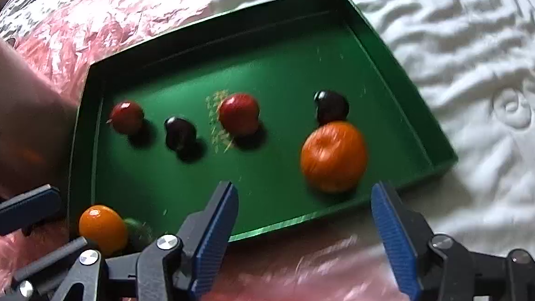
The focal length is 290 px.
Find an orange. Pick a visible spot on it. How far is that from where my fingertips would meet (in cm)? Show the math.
Where the fingertips would meet: at (307, 190), depth ≈ 12.9 cm
Orange: at (334, 157), depth ≈ 17.5 cm
Ahead = object depth - fingertip depth = 17.5 - 12.9 = 4.6 cm
Right of the fingertips ≈ 1.7 cm
Down from the fingertips ≈ -0.8 cm
Total distance = √(ahead² + right² + down²) = √(4.6² + 1.7² + (-0.8)²) = 5.0 cm
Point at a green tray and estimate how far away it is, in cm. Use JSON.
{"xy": [280, 51], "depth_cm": 28.3}
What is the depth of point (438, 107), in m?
0.228
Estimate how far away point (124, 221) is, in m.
0.189
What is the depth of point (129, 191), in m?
0.206
